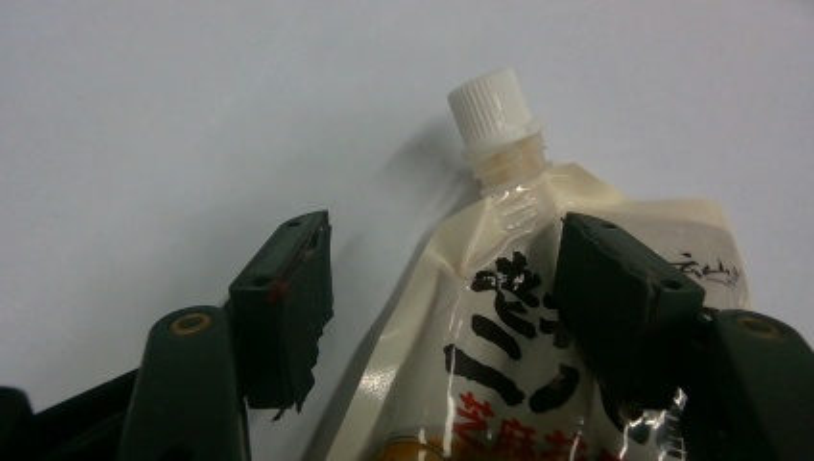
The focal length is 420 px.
A grasp on the white ribbed screw cap requires a jaw opening of about 17 millimeters.
Judging by eye, the white ribbed screw cap is 101 millimeters from the camera.
Going straight from the white ribbed screw cap @ column 496, row 121 to the cream spouted pouch @ column 477, row 390 covers 61 millimeters.
